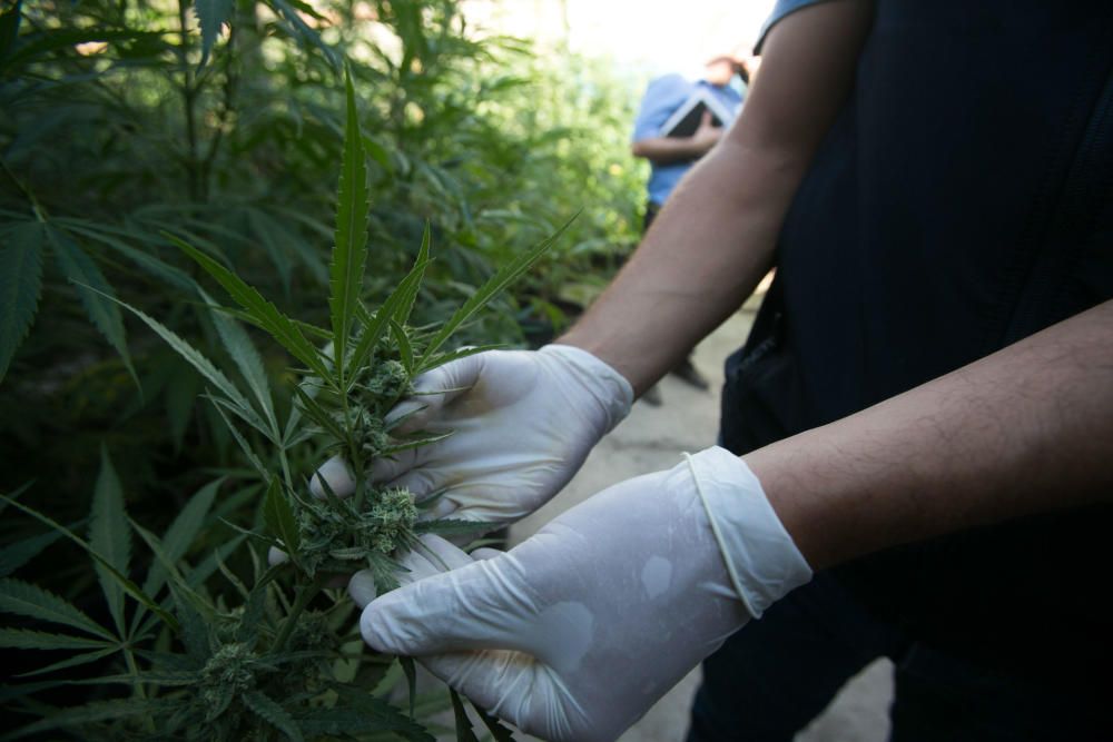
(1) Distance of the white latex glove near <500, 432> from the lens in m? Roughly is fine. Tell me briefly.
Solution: Measured from the camera, the white latex glove near <500, 432> is 0.44 m away.
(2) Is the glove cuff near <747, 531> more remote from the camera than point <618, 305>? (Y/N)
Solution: N.
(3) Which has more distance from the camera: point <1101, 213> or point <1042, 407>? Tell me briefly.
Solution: Between point <1042, 407> and point <1101, 213>, the greater distance from the camera belongs to point <1101, 213>.
